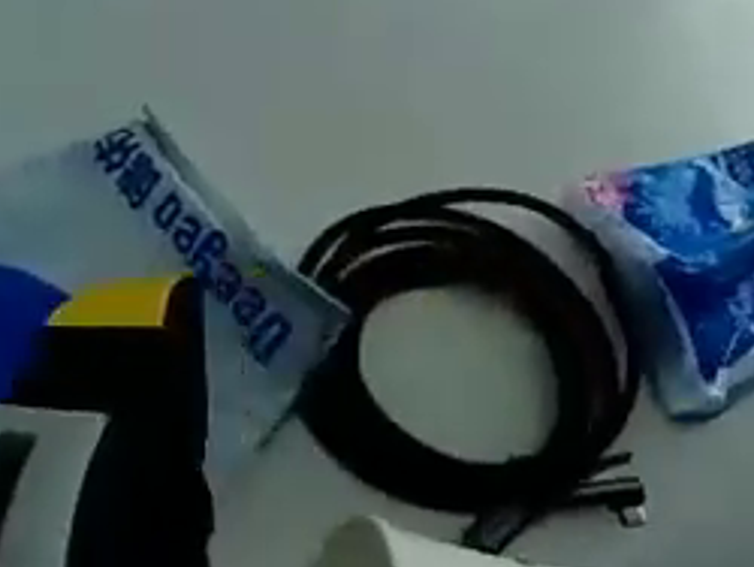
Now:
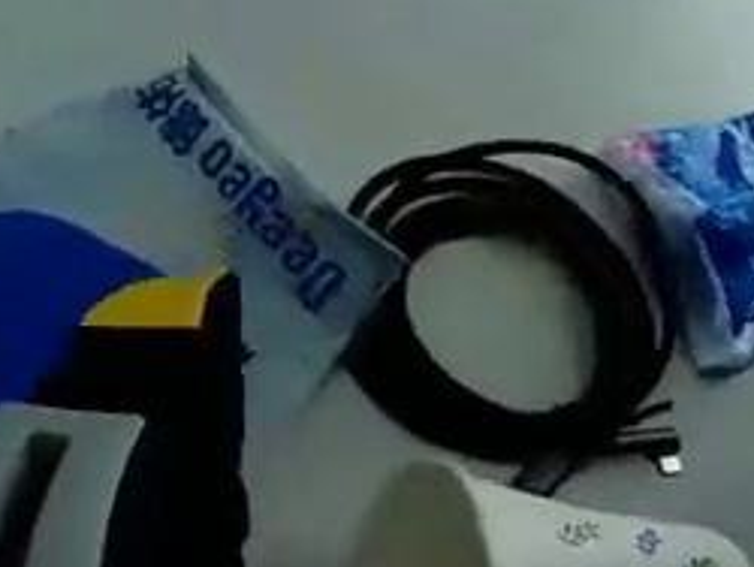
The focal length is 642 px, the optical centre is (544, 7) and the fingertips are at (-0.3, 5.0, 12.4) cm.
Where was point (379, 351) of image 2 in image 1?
[329, 402]
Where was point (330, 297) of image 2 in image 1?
[277, 349]
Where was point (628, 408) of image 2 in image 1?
[589, 460]
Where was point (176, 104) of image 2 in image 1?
[131, 156]
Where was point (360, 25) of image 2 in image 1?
[321, 73]
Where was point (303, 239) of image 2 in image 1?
[251, 292]
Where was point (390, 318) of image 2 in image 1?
[340, 370]
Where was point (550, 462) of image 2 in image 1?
[504, 516]
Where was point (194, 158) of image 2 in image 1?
[148, 211]
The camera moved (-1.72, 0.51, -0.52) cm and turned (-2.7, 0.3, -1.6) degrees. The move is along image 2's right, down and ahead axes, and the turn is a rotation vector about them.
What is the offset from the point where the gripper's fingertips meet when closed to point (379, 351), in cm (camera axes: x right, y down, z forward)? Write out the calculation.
Same point in image 1: (329, 402)
Lens distortion: too large to triangulate
Depth ~ 15.8 cm
Right of the camera ~ -4.7 cm
Down from the camera ~ 9.7 cm
Offset = (right, down, depth) - fingertips = (-4.7, 9.7, 15.8) - (-0.3, 5.0, 12.4) = (-4.4, 4.7, 3.4) cm
If I closed now, would that point be between the fingertips? no
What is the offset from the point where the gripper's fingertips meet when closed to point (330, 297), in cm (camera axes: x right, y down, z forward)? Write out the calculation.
Same point in image 1: (277, 349)
Lens distortion: too large to triangulate
Depth ~ 15.5 cm
Right of the camera ~ -5.8 cm
Down from the camera ~ 7.9 cm
Offset = (right, down, depth) - fingertips = (-5.8, 7.9, 15.5) - (-0.3, 5.0, 12.4) = (-5.5, 2.9, 3.1) cm
If I closed now, would that point be between the fingertips? no
